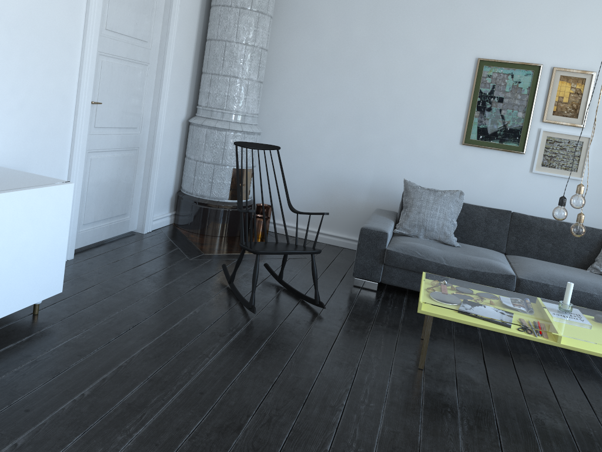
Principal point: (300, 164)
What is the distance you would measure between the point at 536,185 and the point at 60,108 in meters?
4.02

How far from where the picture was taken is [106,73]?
3838mm

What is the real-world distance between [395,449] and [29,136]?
104 inches

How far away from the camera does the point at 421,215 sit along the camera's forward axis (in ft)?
14.3

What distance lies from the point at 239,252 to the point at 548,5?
11.5 ft

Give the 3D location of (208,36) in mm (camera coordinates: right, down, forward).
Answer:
(-873, -1208, 4912)

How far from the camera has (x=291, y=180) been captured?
5.36 meters

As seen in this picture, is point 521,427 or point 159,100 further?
point 159,100

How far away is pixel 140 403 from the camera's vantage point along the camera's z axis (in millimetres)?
2156

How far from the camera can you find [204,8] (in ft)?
16.5

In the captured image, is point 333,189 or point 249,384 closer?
point 249,384

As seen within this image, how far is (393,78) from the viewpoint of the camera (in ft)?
16.5

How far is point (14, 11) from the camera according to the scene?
2.89 m

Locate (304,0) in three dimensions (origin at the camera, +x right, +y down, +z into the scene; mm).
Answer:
(38, -1640, 5205)

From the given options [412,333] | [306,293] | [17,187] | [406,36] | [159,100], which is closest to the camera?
[412,333]

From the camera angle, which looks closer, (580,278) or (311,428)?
(311,428)

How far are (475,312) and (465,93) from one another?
722 centimetres

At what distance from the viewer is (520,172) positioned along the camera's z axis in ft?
15.7

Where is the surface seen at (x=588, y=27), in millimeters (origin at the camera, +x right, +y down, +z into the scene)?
(2538, -1200, 4565)

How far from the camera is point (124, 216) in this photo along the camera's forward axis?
4.42 metres

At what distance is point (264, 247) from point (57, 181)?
21.6 feet

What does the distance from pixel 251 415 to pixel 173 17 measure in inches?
132

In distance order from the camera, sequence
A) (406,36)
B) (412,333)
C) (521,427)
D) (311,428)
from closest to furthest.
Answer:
(311,428) < (521,427) < (412,333) < (406,36)
